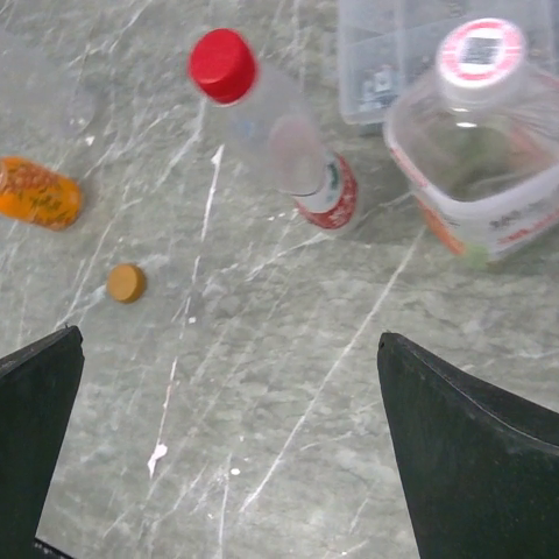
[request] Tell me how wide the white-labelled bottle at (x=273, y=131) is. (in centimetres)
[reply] Best guess: 4.9cm.
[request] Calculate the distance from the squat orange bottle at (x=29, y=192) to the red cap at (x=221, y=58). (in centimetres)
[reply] ~34.8cm
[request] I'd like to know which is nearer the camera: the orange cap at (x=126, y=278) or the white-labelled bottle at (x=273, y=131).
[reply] That's the white-labelled bottle.
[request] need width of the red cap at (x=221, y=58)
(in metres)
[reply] Around 0.034m across.
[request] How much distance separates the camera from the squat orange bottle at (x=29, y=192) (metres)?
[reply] Somewhere near 0.514m.
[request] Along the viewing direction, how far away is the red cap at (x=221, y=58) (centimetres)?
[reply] Looks like 23.8cm.
